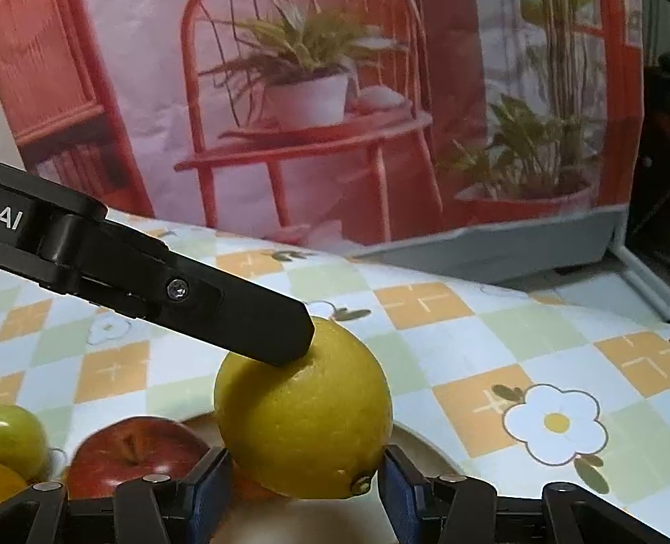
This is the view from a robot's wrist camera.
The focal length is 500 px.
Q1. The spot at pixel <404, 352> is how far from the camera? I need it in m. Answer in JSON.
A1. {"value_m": 0.300}

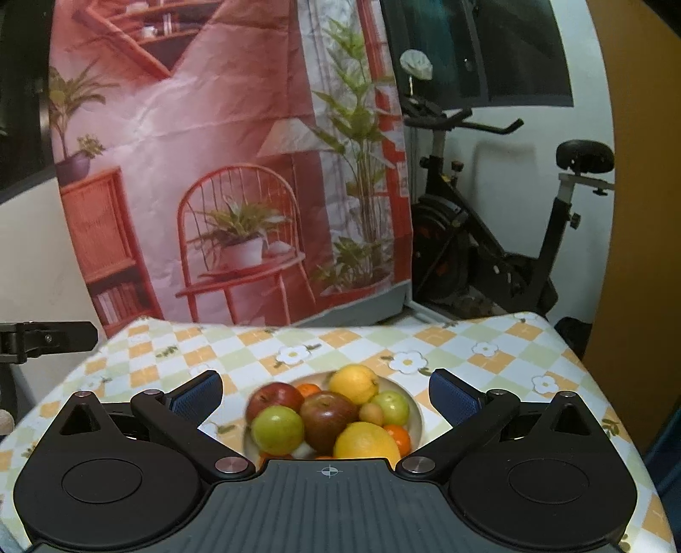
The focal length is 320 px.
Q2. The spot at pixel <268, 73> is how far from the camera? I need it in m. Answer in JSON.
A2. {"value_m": 0.824}

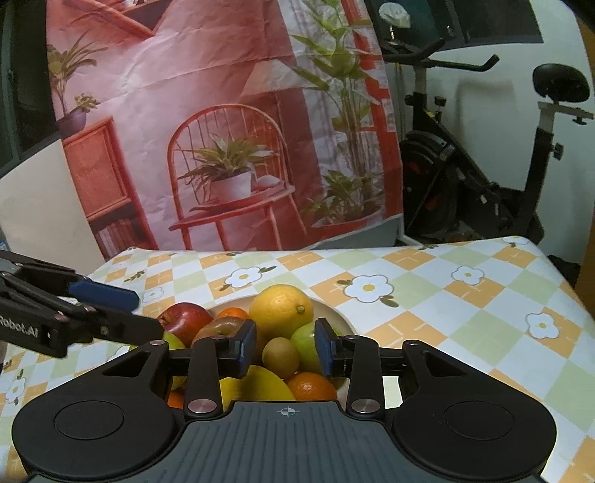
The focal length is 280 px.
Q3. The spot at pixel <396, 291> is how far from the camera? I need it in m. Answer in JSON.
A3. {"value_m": 0.285}

